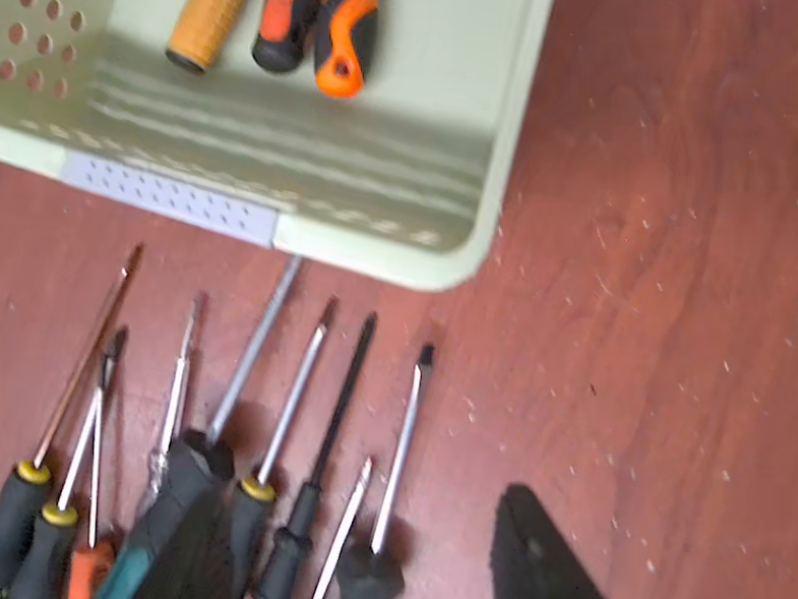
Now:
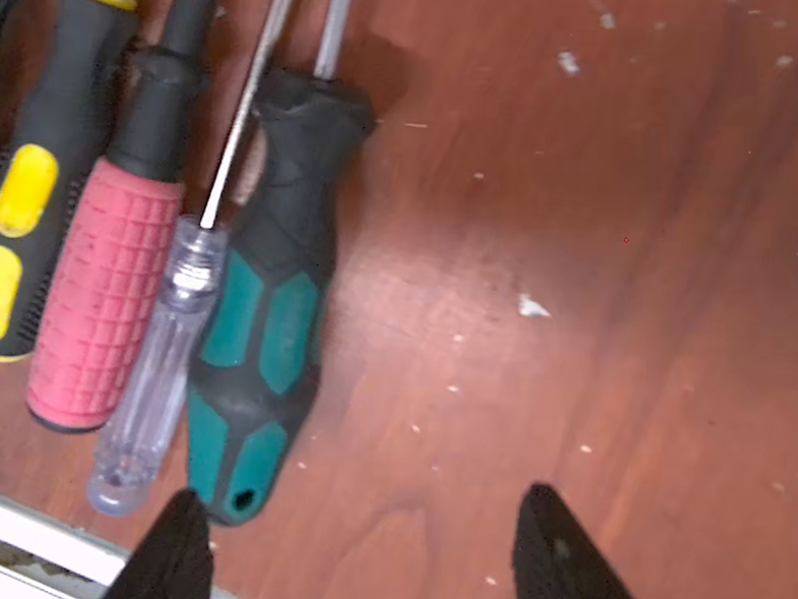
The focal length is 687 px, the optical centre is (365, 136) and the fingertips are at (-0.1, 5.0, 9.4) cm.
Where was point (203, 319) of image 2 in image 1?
out of view
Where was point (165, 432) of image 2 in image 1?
out of view
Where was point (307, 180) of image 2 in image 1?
out of view
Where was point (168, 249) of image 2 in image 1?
out of view
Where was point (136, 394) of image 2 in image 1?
out of view
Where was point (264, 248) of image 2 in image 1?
out of view
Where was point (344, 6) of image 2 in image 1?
[390, 502]
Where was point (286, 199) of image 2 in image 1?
out of view
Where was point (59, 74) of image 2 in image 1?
[230, 539]
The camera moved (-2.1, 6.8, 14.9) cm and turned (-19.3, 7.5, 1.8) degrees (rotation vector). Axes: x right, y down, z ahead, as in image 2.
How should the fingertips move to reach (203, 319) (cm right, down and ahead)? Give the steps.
Same point in image 1: out of view, so can't triangulate
Depth ≈ 16.6 cm
Right of the camera ≈ -3.9 cm
Down from the camera ≈ 4.2 cm
Offset = (right, down, depth) - fingertips = (-3.9, 4.2, 16.6) - (-0.1, 5.0, 9.4) = (-3.8, -0.8, 7.2) cm
If I closed now, would that point be between the fingertips? no
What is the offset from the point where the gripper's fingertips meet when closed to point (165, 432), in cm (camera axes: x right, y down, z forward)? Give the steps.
Same point in image 1: out of view, so can't triangulate
Depth ≈ 17.5 cm
Right of the camera ≈ -5.1 cm
Down from the camera ≈ 7.1 cm
Offset = (right, down, depth) - fingertips = (-5.1, 7.1, 17.5) - (-0.1, 5.0, 9.4) = (-5.0, 2.1, 8.1) cm
If I closed now, would that point be between the fingertips? no
